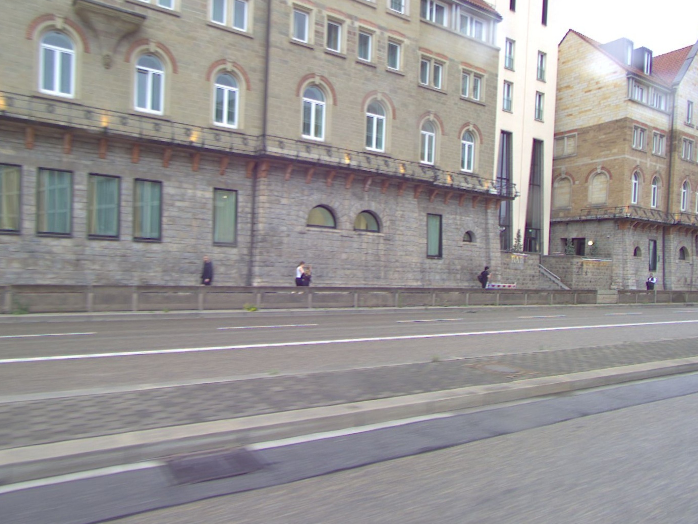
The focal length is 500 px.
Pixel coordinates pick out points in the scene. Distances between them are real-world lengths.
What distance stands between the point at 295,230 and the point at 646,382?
16.2 meters

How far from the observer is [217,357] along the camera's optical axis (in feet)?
25.5

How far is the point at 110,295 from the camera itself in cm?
1461

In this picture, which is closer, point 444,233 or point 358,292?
point 358,292

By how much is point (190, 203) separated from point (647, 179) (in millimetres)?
37553

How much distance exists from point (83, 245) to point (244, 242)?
252 inches

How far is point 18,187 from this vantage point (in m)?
16.4

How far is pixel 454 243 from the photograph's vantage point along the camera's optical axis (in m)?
28.8

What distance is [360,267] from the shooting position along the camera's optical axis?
24.2 m

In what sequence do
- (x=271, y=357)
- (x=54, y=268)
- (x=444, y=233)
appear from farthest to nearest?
(x=444, y=233) > (x=54, y=268) > (x=271, y=357)

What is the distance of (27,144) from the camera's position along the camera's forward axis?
16577mm

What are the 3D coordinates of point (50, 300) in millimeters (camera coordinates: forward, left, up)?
(13677, 8594, -1073)

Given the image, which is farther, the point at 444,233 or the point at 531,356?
the point at 444,233

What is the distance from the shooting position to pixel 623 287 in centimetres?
3874

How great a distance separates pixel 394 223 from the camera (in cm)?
2555

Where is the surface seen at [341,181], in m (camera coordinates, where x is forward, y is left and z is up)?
(23.72, 0.38, 3.63)

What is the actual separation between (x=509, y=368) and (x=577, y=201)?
38597mm

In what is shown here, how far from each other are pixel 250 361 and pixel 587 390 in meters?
4.84

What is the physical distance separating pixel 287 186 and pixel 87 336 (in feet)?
44.4

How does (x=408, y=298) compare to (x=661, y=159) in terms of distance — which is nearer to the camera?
(x=408, y=298)

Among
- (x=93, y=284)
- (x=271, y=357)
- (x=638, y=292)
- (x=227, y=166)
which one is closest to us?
(x=271, y=357)

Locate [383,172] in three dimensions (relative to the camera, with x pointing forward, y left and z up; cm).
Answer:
(2429, -158, 409)

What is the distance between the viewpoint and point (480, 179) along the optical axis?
30.4 metres
